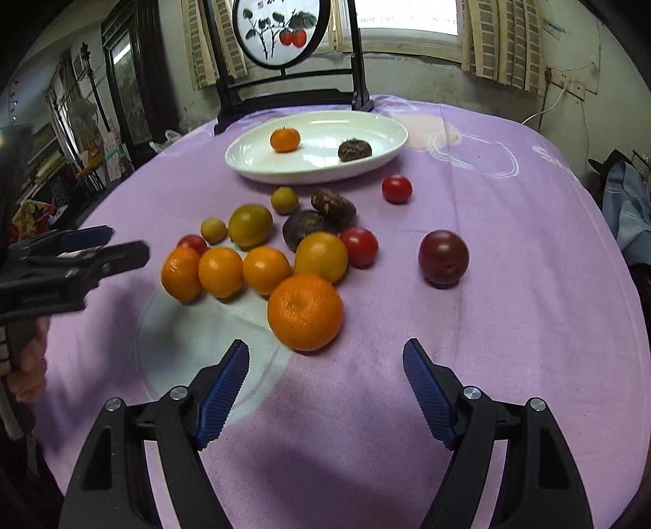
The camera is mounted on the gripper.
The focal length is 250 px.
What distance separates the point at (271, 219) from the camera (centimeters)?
21.2 cm

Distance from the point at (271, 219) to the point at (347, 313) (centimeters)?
10.6 cm

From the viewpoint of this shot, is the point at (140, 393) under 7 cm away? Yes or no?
No

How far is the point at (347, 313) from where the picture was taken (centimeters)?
16.9 cm

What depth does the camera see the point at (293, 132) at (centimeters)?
31.3 cm

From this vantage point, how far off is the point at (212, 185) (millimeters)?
313 mm

